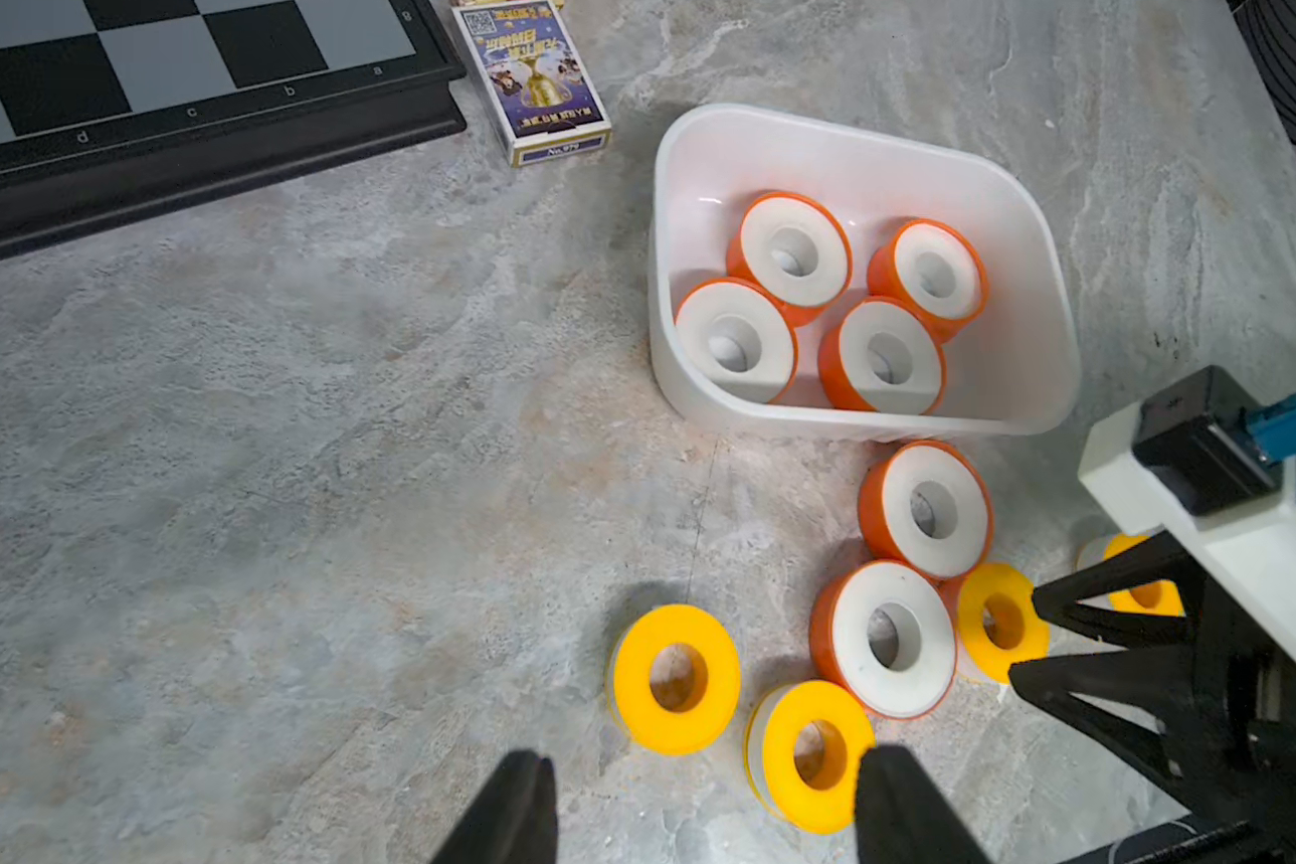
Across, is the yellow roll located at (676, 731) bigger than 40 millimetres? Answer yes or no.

Yes.

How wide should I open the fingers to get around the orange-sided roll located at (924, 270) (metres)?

0.072

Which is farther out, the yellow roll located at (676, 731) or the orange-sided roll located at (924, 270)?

orange-sided roll

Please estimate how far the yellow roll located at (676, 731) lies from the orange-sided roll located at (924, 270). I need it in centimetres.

29.6

